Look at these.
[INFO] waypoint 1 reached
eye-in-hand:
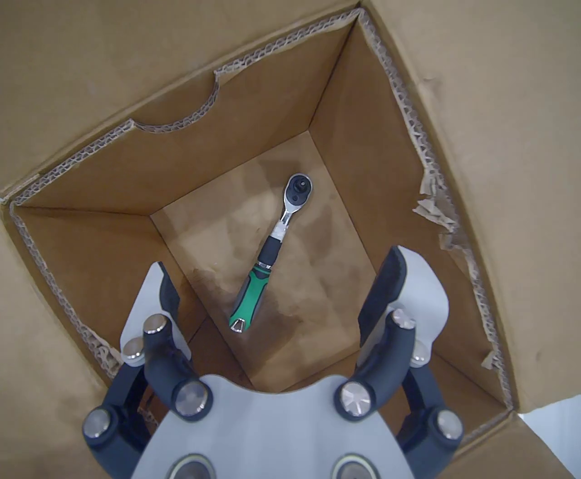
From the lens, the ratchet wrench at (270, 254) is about 0.25 m away.
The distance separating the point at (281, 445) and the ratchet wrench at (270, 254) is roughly 0.21 m.
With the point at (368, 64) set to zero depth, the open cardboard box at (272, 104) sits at 0.04 m.
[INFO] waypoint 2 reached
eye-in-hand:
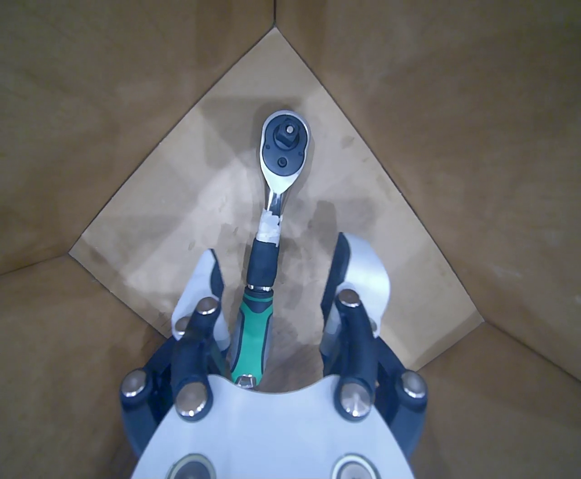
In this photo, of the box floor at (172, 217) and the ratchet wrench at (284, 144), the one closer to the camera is the ratchet wrench.
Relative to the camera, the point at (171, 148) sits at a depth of 0.15 m.
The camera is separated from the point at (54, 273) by 0.14 m.
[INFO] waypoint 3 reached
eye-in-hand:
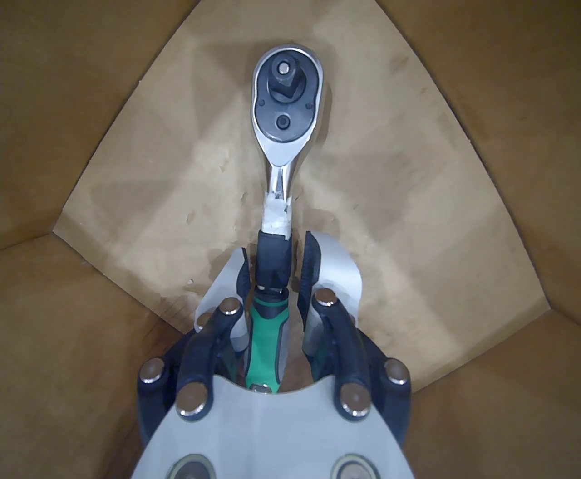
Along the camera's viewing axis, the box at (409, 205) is 0.12 m out.
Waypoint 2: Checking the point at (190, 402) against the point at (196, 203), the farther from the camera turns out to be the point at (196, 203).
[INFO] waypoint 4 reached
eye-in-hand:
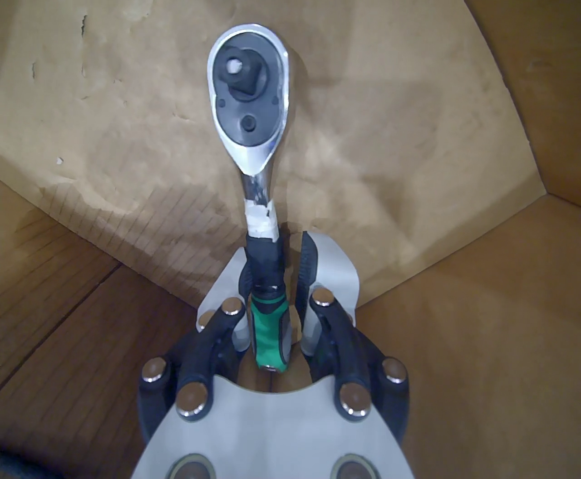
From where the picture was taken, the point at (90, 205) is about 0.13 m away.
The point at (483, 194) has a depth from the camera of 0.11 m.
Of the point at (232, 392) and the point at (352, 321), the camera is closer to the point at (232, 392).
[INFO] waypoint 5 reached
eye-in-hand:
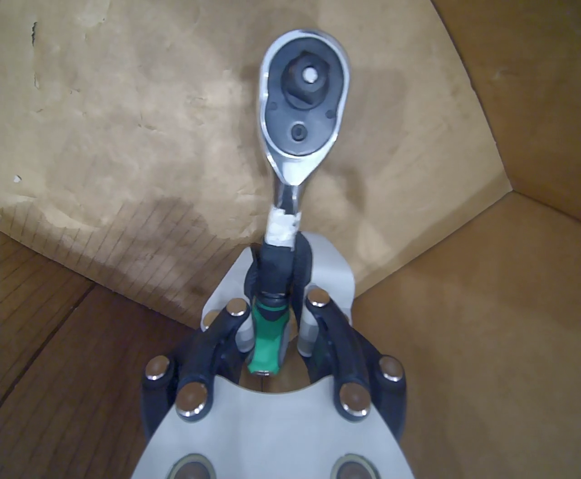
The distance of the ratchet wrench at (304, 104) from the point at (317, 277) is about 0.07 m.
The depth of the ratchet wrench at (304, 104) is 0.08 m.
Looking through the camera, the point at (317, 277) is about 0.10 m away.
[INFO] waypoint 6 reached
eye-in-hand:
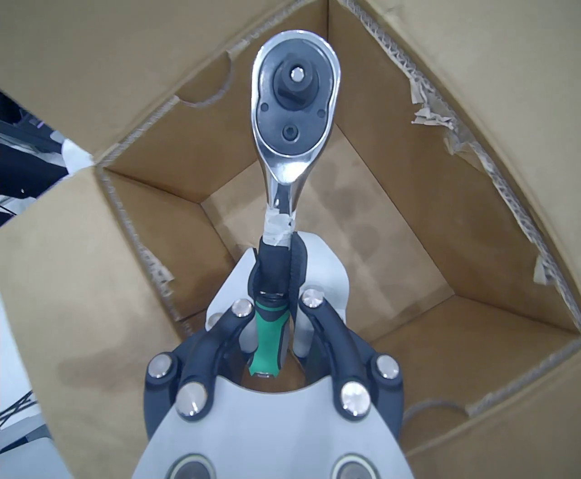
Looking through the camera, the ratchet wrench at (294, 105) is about 0.09 m away.
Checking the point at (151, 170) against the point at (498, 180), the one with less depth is the point at (498, 180).
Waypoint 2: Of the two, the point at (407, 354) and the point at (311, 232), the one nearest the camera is the point at (311, 232).
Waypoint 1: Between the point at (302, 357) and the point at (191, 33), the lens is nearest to the point at (191, 33).
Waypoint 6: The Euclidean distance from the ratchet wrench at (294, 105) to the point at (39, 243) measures 0.23 m.
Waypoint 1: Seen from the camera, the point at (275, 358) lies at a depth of 0.29 m.
